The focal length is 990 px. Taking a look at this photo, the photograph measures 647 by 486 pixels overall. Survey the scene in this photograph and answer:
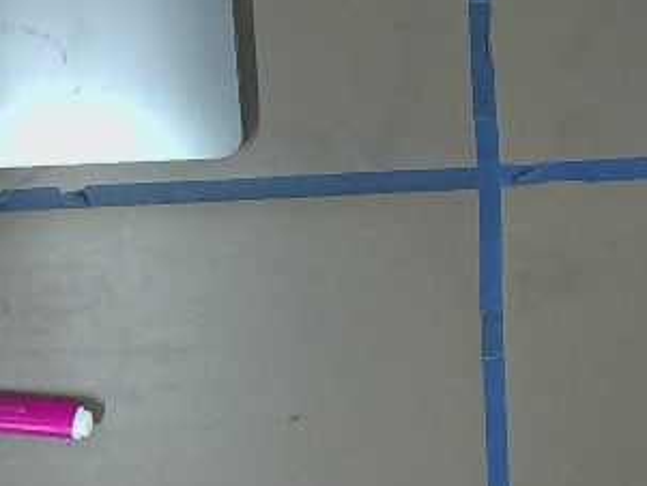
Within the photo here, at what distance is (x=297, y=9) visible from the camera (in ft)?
1.40

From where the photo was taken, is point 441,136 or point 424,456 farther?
point 424,456

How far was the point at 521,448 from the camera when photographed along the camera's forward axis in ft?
1.54

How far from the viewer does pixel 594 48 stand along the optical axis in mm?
417

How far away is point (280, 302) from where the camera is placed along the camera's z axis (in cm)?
46.1

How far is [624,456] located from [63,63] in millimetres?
311

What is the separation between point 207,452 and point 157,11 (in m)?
0.21

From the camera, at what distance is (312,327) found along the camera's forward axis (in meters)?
0.46

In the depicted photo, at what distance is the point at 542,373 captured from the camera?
45.8cm

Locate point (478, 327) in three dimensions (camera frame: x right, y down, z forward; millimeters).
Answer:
(71, 39, 455)

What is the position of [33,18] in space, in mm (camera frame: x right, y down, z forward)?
(-124, -96, 433)

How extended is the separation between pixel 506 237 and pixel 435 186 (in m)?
0.04

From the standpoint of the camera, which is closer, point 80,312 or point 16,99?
point 16,99

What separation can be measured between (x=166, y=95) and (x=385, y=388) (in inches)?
6.53

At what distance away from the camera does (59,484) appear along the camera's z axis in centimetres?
49.6

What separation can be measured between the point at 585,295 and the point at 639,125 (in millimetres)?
81

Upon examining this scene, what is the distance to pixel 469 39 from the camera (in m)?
0.42

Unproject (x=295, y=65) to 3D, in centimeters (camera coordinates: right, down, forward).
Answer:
(-1.2, -7.7, 43.2)

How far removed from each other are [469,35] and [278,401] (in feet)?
0.62

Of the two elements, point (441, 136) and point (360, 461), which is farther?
point (360, 461)

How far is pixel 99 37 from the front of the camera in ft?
1.42
